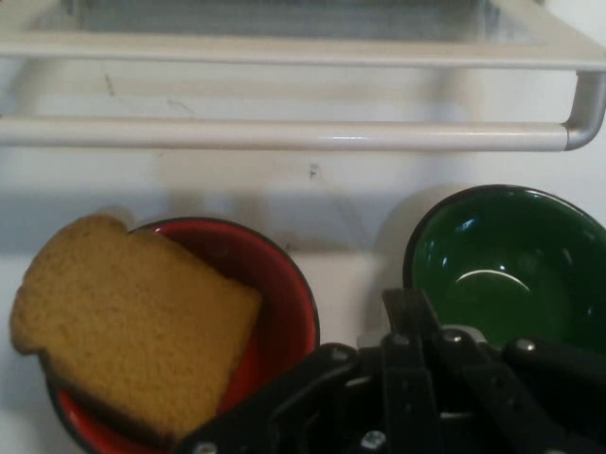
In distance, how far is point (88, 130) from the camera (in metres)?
0.329

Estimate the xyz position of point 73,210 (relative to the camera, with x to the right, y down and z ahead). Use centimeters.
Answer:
(-17.4, -1.2, 43.6)

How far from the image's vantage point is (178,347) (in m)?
0.335

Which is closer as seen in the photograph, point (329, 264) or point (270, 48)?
point (270, 48)

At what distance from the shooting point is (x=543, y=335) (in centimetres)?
40.4

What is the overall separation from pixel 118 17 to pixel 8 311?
293mm

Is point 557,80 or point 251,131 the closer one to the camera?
point 251,131

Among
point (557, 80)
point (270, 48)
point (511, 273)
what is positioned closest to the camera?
point (270, 48)

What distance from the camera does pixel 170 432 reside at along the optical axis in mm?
317

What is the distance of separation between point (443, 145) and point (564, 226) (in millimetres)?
126

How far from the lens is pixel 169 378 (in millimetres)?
327

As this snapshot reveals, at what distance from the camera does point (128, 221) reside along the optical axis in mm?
436

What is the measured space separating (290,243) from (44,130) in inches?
7.33

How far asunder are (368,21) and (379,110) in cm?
10.9

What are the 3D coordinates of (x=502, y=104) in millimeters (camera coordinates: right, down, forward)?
(178, -110, 517)

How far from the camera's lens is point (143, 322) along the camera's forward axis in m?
0.332

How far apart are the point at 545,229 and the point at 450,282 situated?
7.7 cm

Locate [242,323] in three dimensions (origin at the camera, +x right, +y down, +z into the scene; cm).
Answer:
(-3.8, 6.2, 36.1)

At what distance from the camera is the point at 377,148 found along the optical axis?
13.52 inches

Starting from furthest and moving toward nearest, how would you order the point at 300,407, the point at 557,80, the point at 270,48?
the point at 557,80
the point at 270,48
the point at 300,407

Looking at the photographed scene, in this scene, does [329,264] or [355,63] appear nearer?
[355,63]

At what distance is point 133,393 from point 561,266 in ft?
0.989

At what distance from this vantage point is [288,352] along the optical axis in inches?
14.16
